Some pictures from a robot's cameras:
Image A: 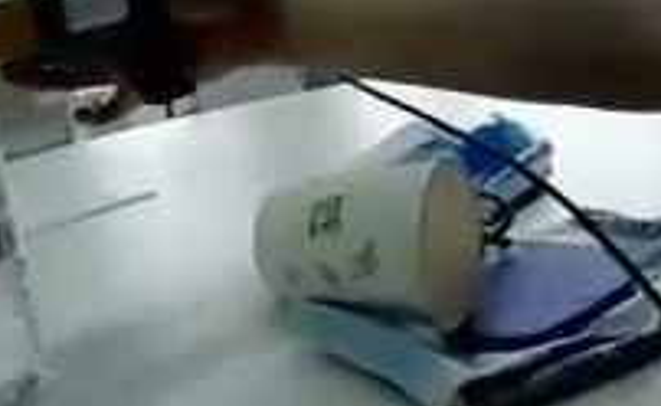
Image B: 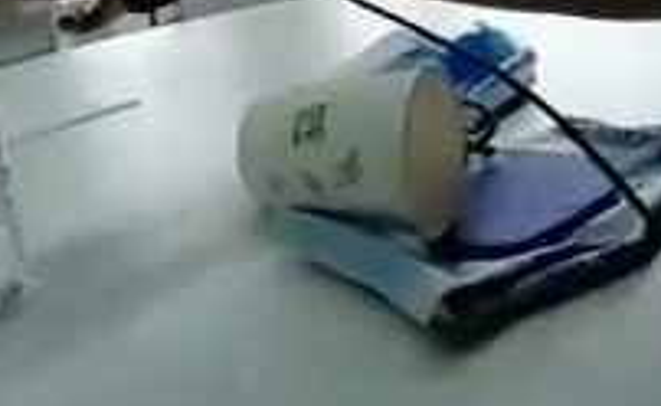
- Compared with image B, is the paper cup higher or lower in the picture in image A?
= lower
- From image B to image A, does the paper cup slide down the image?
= yes
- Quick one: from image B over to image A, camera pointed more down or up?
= up
